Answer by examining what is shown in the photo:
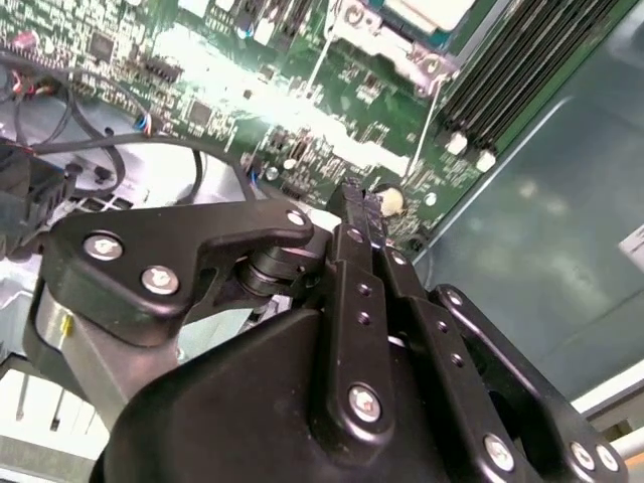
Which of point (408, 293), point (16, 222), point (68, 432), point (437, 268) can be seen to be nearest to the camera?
point (408, 293)

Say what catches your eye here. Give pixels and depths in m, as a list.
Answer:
- cpu cover (386, 41): 0.196 m
- thin locking lever (430, 112): 0.218 m

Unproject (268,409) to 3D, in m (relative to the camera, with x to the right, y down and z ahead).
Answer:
(-0.008, 0.026, 0.062)

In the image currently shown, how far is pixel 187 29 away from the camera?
20.2 cm

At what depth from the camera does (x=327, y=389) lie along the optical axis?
0.206ft

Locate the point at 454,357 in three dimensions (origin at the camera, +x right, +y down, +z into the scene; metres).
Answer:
(0.029, 0.025, 0.085)

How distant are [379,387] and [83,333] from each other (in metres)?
0.051

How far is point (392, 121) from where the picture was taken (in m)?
0.226

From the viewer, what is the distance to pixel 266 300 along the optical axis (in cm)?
11.0

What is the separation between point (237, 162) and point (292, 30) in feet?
0.247

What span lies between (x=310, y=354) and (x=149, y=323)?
0.030 metres

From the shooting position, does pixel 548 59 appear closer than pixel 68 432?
Yes

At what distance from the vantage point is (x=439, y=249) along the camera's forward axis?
256 millimetres

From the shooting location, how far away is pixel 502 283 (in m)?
0.192

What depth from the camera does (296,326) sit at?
8.2 centimetres

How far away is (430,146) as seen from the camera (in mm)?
234

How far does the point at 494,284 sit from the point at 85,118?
24.3 centimetres

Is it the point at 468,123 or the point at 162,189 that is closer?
the point at 468,123
